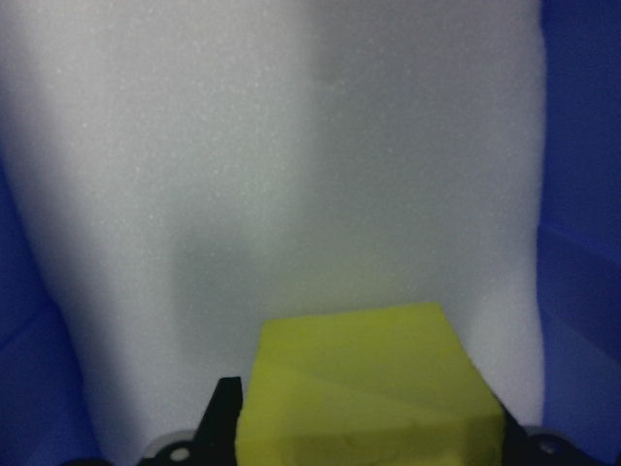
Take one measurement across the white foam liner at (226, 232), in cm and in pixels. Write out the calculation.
Physical size ≈ 17.4 cm
Opposite edges: (28, 232), (535, 232)
Size in the image = 535 - 28 = 507 px
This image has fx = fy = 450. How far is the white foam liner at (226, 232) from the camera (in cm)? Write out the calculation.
Distance from the camera = focal length · physical size / size in the image = 450 · 17.4 / 507 = 15.4 cm
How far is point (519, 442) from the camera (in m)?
0.109
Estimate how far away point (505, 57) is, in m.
0.142
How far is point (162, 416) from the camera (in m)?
0.171
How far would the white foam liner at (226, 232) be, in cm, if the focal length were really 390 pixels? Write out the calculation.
Distance from the camera = focal length · physical size / size in the image = 390 · 17.4 / 507 = 13.4 cm
